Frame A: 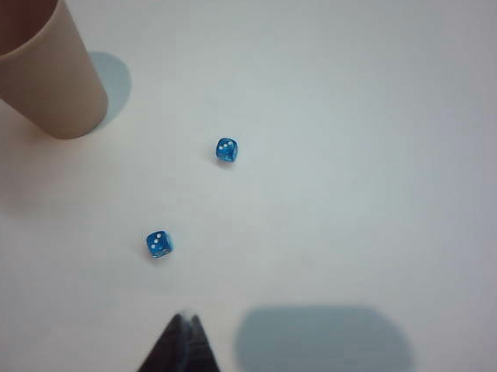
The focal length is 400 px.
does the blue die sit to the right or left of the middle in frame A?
left
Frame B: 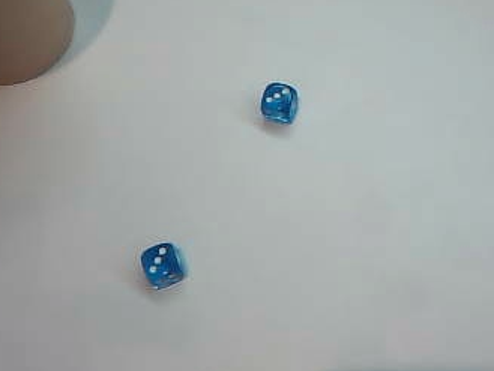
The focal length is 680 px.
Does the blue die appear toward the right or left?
left
